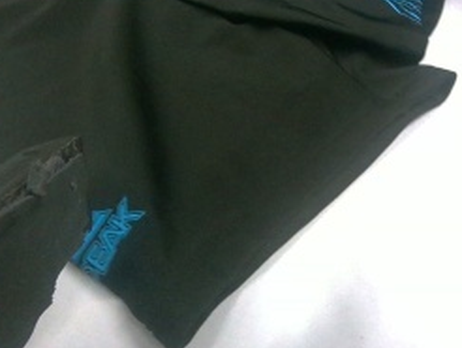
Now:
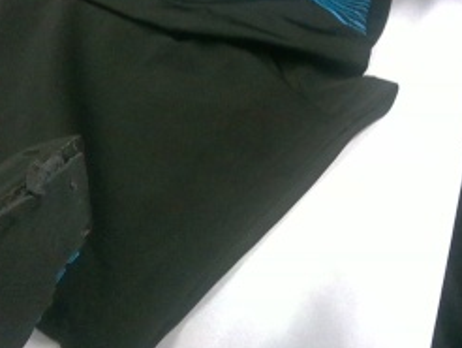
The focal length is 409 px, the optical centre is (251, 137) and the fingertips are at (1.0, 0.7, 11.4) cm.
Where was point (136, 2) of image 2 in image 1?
out of view
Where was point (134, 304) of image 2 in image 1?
[196, 266]
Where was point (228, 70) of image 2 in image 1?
[283, 53]
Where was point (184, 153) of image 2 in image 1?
[241, 129]
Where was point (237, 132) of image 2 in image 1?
[292, 112]
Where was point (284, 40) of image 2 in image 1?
[340, 26]
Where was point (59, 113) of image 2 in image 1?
[118, 87]
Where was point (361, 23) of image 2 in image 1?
[416, 14]
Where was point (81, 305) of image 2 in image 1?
[146, 263]
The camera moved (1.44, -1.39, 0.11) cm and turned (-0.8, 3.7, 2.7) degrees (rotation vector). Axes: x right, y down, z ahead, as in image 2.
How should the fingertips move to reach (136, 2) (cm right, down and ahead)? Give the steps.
Same point in image 1: out of view, so can't triangulate
Depth by eye ≈ 27.0 cm
Right of the camera = (x − centre x) × depth / focal length = (136 − 251) × 27.0 / 409 = -7.6 cm
Down from the camera = (y − centre y) × depth / focal length = (2 − 137) × 27.0 / 409 = -8.9 cm
Offset = (right, down, depth) − fingertips = (-7.6, -8.9, 27.0) − (1.0, 0.7, 11.4) = (-8.6, -9.6, 15.6) cm
Is that point where the fingertips would close? no
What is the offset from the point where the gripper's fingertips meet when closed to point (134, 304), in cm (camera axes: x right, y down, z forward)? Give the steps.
Same point in image 1: (196, 266)
Lens distortion: small
With the camera's turn undone = (196, 266) rotated by (0.8, -3.7, -2.7) degrees = (175, 264)
Parallax in x = 175 − 134 = 41 px
Pixels from centre = 175 − 251 = -76 px
Depth = (focal length × move right − pixels from centre × move ahead) / parallax = (409 × 1.44 − (-76) × 0.11) / 41 = (588.96 − (-8.36)) / 41 = 597.32 / 41 = 14.6 cm
Right of the camera = (x − centre x) × depth / focal length = (134 − 251) × 14.6 / 409 = -4.2 cm
Down from the camera = (y − centre y) × depth / focal length = (304 − 137) × 14.6 / 409 = 6.0 cm
Offset = (right, down, depth) − fingertips = (-4.2, 6.0, 14.6) − (1.0, 0.7, 11.4) = (-5.2, 5.3, 3.2) cm
Is that point where the fingertips would close? no
